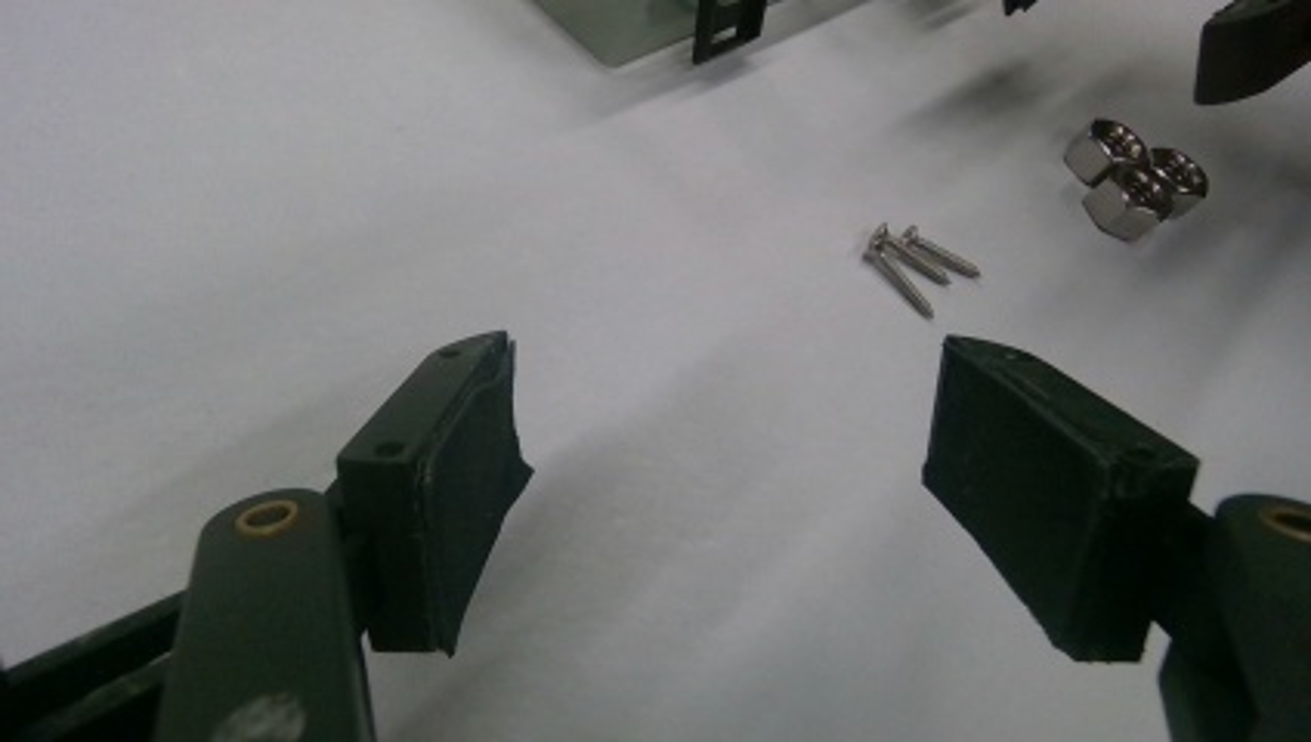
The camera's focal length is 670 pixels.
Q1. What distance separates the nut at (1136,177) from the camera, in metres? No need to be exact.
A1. 0.21

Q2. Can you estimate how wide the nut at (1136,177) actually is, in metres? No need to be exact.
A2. 0.02

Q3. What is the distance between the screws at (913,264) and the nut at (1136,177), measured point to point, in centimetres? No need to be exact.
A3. 9

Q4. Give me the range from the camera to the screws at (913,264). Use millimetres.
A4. 182

